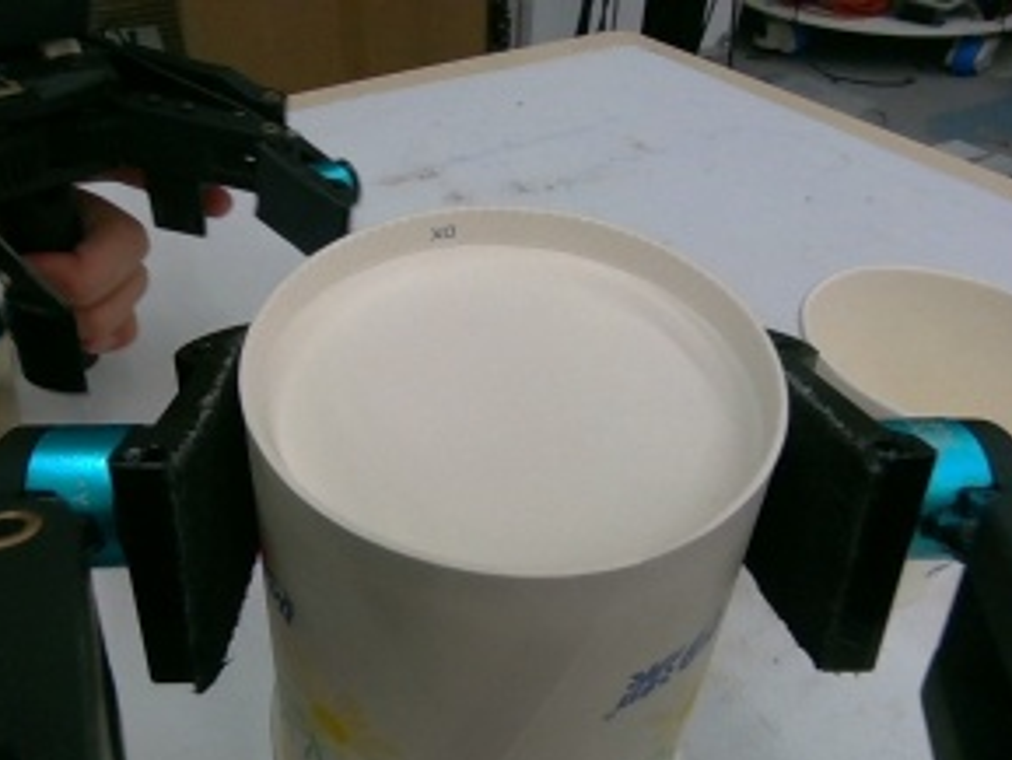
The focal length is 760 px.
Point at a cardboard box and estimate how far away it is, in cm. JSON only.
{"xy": [306, 43], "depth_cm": 179.8}
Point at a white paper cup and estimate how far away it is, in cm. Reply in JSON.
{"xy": [940, 348], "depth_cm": 21.9}
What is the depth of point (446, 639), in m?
0.072
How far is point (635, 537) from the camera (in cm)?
7.2
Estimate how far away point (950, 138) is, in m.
2.046
